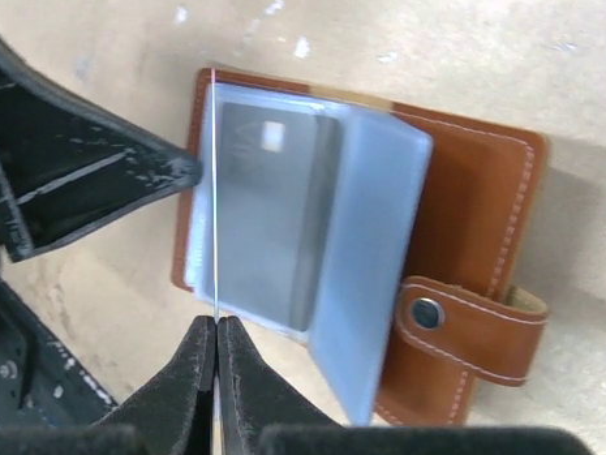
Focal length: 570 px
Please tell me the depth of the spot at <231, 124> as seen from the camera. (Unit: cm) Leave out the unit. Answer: 23.4
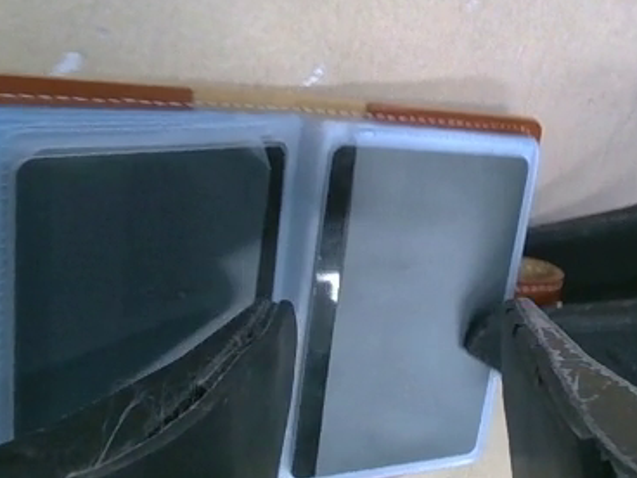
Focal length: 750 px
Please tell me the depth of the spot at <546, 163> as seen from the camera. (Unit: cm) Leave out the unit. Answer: 23.6
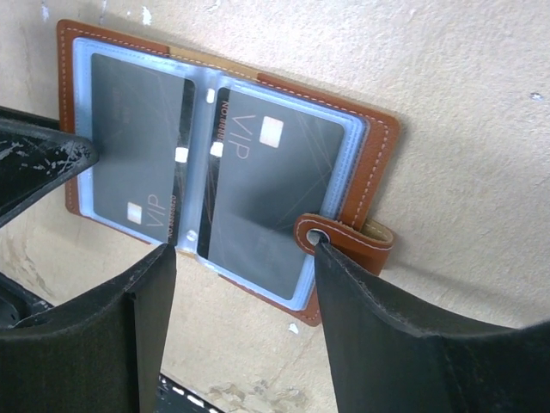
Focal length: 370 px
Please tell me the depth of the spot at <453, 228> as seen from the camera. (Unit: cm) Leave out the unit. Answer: 14.0
